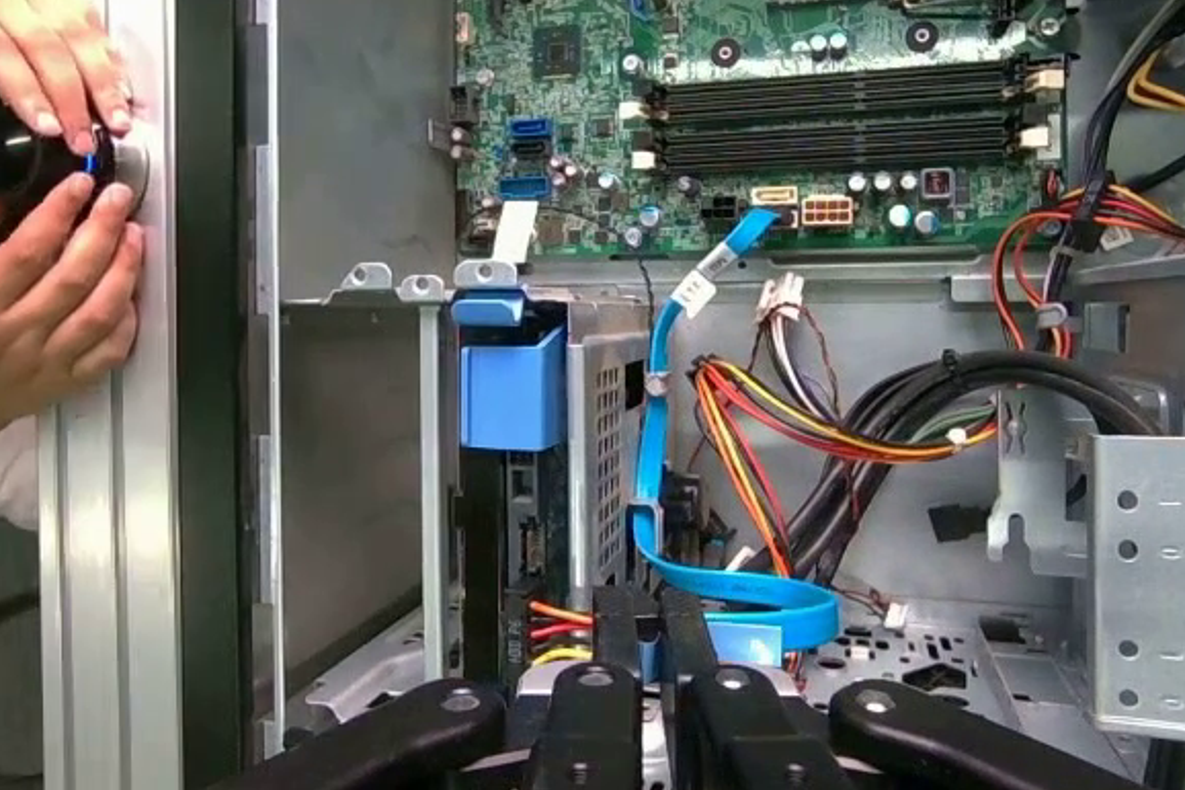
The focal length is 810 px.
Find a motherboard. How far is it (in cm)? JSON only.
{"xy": [730, 11], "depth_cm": 32.7}
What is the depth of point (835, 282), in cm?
32.5
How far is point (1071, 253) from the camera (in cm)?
27.8
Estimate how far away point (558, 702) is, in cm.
10.5
